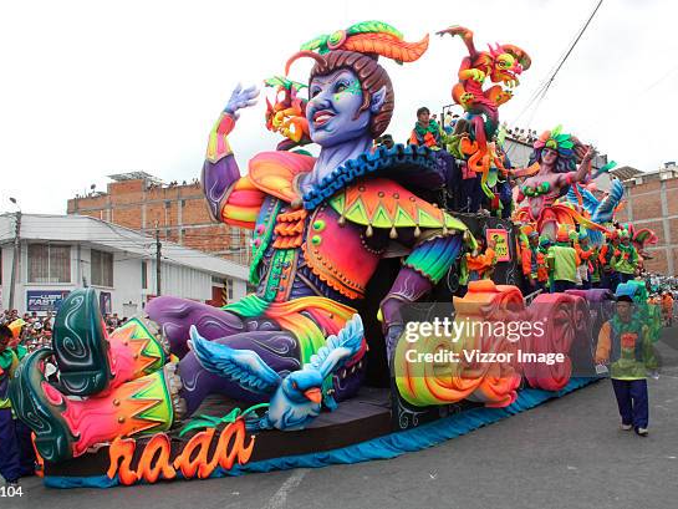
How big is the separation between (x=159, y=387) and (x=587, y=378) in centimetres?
448

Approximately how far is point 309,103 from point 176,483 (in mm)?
2761

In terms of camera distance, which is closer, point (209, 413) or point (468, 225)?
point (209, 413)

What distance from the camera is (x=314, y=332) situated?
3.89 m

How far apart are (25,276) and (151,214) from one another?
17.4 metres

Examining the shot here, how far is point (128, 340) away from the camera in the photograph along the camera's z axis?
359 centimetres

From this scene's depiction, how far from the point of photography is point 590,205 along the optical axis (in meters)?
8.64

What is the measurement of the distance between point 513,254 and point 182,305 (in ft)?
9.95

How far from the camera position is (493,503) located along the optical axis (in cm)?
291

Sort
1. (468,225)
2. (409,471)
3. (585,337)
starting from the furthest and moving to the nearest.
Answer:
(585,337) > (468,225) > (409,471)

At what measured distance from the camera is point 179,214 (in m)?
35.9

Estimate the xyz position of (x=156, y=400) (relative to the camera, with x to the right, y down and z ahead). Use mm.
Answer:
(-999, 795, 3369)

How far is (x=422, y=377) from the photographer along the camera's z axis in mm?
3787

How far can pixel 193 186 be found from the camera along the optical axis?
36.3 meters

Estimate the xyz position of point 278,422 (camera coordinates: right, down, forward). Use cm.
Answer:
(-33, 91, 337)

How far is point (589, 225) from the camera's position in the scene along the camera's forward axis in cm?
728

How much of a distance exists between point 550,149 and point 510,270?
2.81 meters

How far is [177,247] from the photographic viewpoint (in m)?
24.8

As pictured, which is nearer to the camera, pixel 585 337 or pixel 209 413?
pixel 209 413

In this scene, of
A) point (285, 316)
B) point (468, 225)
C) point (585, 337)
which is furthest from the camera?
point (585, 337)

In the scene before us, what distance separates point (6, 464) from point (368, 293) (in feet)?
8.95

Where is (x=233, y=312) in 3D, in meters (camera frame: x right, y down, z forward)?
(-0.71, 0.39, 4.16)

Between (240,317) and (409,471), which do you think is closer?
(409,471)
